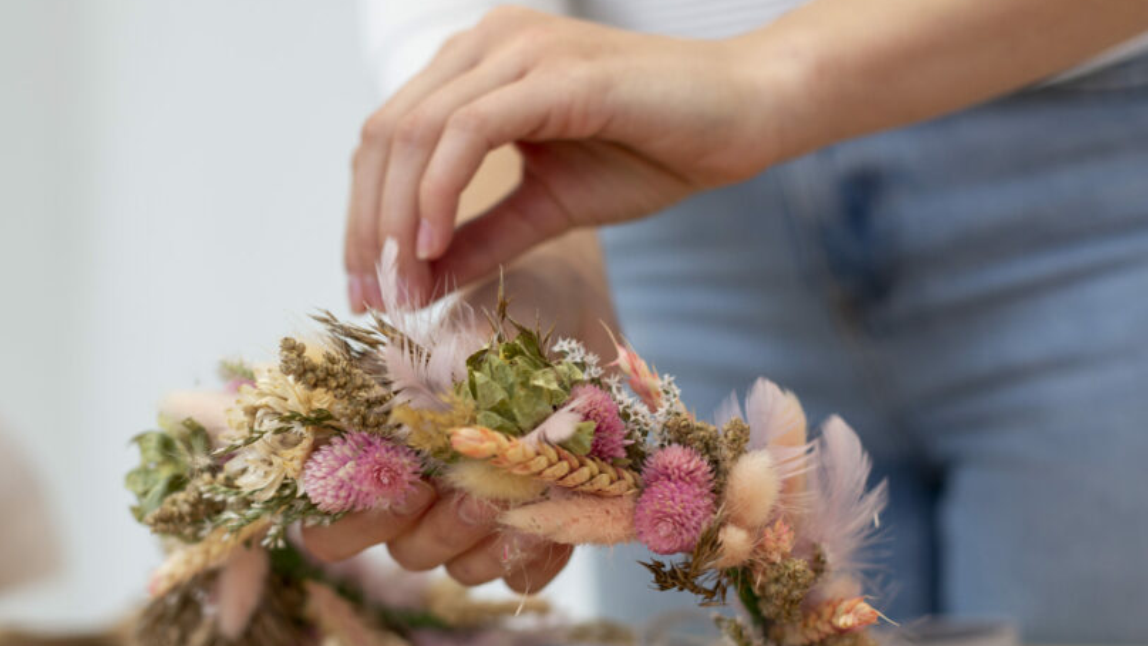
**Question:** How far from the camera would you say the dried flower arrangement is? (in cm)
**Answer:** It's about 59.5 centimetres away.

